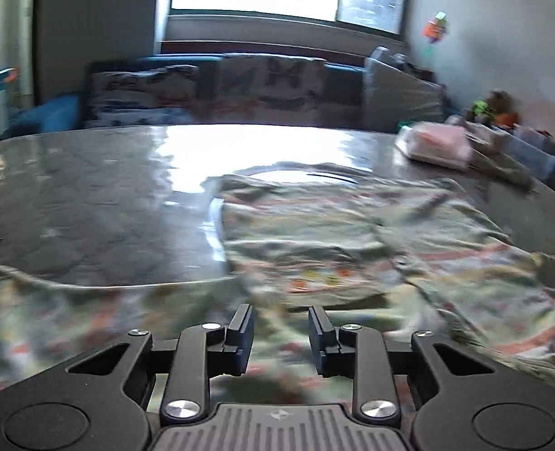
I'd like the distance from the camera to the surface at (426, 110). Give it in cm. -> 193.7 cm or so.
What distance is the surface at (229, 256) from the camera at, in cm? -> 27.6 cm from the camera.
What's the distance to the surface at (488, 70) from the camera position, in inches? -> The surface at (488, 70) sits about 70.4 in away.
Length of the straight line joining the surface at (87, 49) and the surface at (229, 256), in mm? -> Roughly 2013 mm in a straight line.
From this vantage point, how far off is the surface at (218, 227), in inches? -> Around 12.7 in.
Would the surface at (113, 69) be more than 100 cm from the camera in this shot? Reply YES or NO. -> YES.
